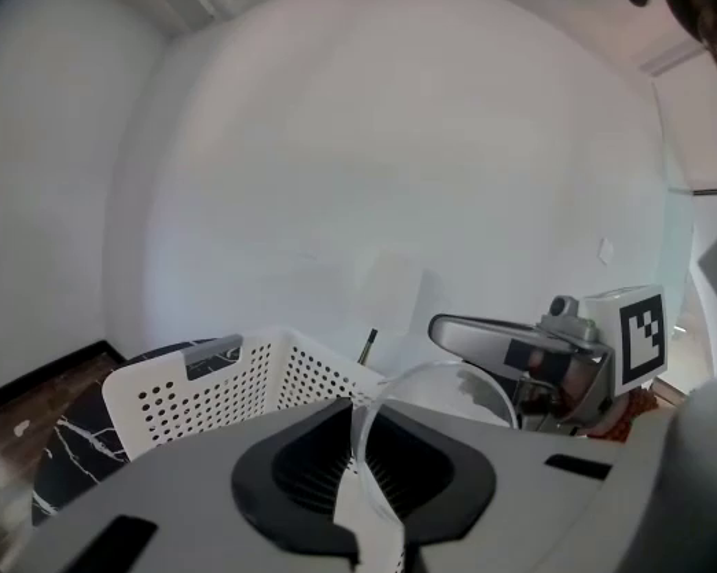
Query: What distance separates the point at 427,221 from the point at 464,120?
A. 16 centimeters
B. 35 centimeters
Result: B
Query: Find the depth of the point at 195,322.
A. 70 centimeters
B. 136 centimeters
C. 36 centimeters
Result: A
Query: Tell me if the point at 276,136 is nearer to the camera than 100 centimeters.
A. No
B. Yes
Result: B
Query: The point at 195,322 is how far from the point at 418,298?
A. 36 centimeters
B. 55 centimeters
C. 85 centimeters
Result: C
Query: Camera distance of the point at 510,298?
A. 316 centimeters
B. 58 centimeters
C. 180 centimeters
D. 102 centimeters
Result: B
